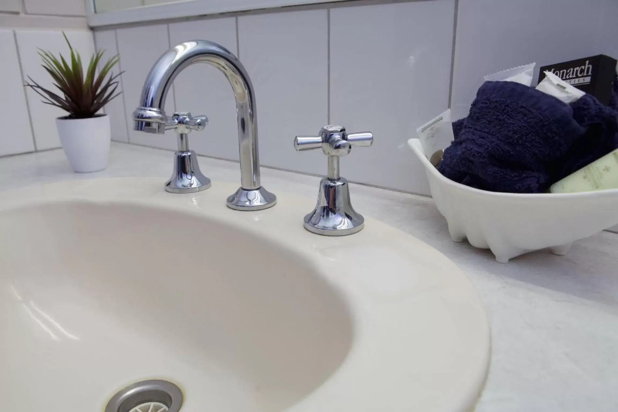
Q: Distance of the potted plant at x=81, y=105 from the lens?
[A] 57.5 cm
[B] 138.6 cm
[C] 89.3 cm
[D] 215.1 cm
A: C
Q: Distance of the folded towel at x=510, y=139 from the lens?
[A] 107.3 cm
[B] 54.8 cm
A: B
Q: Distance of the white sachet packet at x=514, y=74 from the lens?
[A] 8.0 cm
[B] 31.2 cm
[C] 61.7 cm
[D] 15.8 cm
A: C
